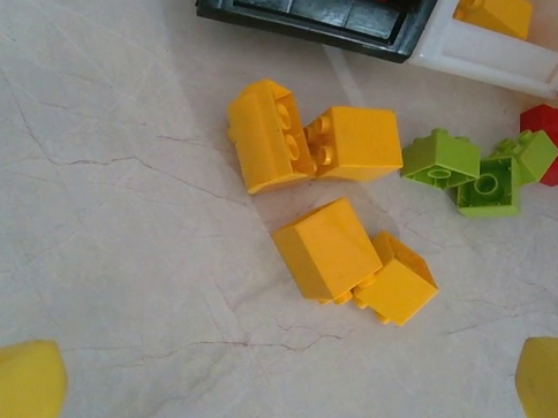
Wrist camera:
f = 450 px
The black bin @ [304, 13] sits 8.8 inches from the camera.
The white bin @ [500, 59] sits 10.4 inches from the camera.
The bench @ [97, 88] sits 8.4 inches from the camera.
The yellow-orange brick @ [497, 5] sits 11.0 inches from the camera.
The spot at pixel [393, 59] sits 9.9 inches from the camera.
The spot at pixel [232, 167] sits 9.1 inches from the camera.
The z-distance from the camera to the spot at pixel [474, 13] is 11.1 inches.
The depth at the spot at pixel [489, 203] is 10.3 inches.
